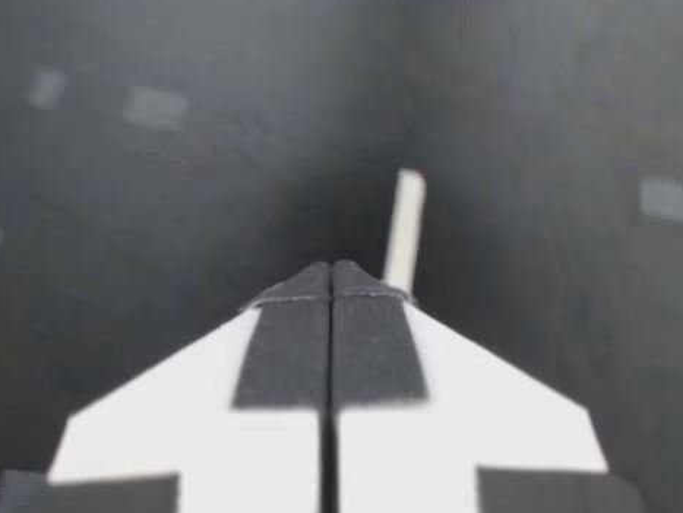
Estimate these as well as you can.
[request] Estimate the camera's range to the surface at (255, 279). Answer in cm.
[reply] 34.4cm
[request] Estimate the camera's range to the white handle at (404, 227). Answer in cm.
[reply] 36.4cm
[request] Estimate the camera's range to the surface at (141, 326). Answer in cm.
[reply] 33.0cm
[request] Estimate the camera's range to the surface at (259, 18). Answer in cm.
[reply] 41.4cm
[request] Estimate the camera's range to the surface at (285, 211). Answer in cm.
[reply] 36.1cm
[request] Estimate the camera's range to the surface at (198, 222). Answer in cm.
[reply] 35.5cm
